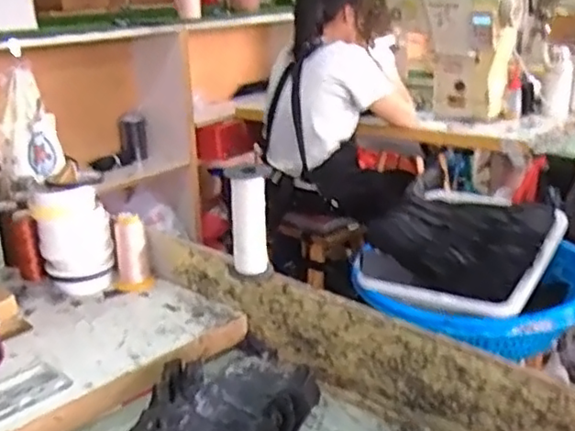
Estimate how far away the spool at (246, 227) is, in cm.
83.4
